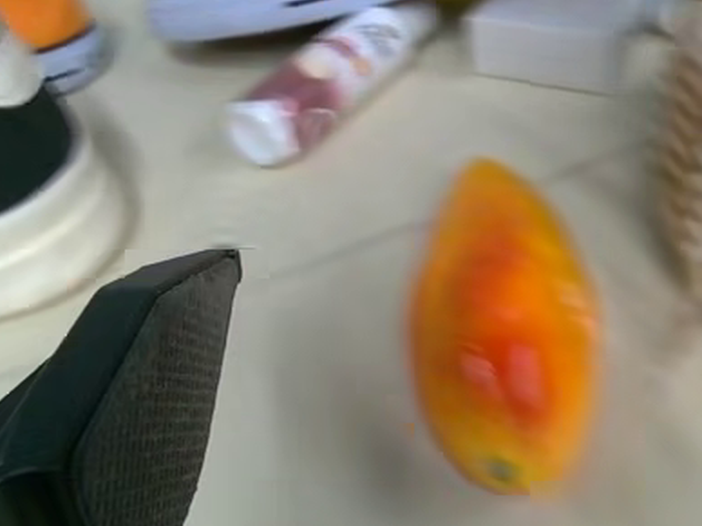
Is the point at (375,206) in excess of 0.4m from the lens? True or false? false
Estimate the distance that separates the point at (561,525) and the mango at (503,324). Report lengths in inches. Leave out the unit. 2.3
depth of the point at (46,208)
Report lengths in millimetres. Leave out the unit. 266
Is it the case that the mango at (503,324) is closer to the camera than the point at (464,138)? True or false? true
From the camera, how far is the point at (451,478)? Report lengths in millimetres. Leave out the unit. 202
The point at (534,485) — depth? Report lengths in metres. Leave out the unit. 0.178
